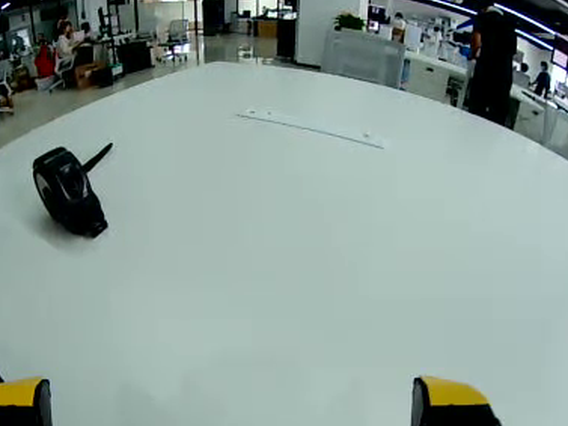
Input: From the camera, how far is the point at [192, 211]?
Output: Its depth is about 35.2 centimeters.
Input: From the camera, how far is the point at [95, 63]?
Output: Its depth is about 360.4 centimeters.
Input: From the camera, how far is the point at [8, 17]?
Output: Its depth is about 336.1 centimeters.
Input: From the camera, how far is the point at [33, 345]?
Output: Its depth is about 18.5 centimeters.
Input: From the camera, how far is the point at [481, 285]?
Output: Its depth is about 29.6 centimeters.
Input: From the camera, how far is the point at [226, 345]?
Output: Its depth is about 22.1 centimeters.
